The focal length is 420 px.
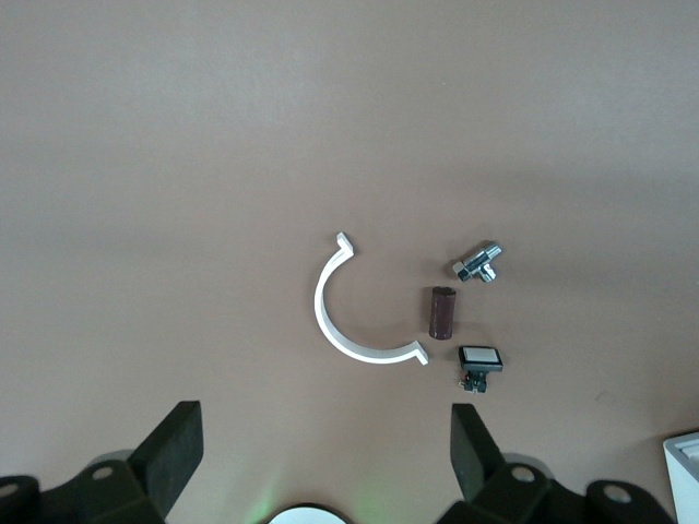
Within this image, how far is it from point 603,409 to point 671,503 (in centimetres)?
19.9

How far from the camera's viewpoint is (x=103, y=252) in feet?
1.78

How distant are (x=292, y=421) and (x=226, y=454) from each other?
12.4 centimetres

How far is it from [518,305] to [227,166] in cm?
39.4

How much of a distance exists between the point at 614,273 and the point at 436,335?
22.8 cm

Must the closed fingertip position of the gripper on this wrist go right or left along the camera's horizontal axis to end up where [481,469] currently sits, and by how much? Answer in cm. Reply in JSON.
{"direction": "right", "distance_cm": 4.5}

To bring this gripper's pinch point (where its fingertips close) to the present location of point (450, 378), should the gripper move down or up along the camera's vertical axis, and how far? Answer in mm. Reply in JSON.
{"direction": "down", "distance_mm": 89}

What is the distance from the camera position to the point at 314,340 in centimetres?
56.5

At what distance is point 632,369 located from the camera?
0.55 meters

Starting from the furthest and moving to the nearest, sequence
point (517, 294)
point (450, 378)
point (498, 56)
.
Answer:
point (450, 378) → point (517, 294) → point (498, 56)

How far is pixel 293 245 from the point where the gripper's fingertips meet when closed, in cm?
37.5

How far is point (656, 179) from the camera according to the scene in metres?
0.47

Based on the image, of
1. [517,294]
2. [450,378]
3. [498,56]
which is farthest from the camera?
[450,378]

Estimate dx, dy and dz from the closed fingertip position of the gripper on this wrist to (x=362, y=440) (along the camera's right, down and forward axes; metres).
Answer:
(0.024, 0.191, 0.450)

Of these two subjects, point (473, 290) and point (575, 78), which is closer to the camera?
point (575, 78)

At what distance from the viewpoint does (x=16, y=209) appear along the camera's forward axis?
1.743ft

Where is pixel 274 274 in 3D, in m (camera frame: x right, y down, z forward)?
(-0.099, 0.010, 0.538)

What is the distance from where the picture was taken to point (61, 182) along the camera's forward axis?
1.695 ft

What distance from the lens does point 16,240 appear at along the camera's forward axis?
545 mm

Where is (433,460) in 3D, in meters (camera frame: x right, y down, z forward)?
(0.117, 0.284, 0.618)

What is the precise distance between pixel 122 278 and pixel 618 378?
0.67 meters

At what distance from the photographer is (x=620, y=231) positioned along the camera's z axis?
0.49 metres

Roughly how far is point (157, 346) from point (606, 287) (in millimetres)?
592

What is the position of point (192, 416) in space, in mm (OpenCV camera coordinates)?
(-55, 51, 144)

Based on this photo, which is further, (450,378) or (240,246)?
(450,378)

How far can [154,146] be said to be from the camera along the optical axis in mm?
495

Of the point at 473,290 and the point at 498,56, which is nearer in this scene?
the point at 498,56
